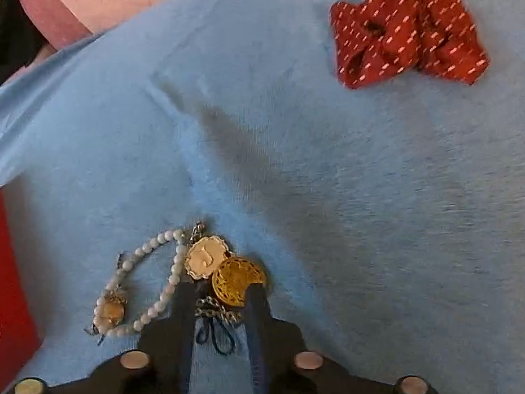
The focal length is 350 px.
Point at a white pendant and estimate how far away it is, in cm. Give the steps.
Pixel: (204, 257)
Opposite edges: (188, 274), (222, 240)
Size in the image = sqrt((222 - 188)**2 + (274 - 240)**2) = 48 px
True size ~ 2.6 cm
Depth = focal length * true size / size in the image = 350 * 2.6 / 48 = 19.0 cm
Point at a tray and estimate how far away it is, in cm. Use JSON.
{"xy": [20, 322], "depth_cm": 21.7}
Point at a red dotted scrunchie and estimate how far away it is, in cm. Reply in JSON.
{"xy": [409, 39], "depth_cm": 13.8}
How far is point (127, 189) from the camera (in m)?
0.237
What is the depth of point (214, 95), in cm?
23.4
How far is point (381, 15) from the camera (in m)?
0.156
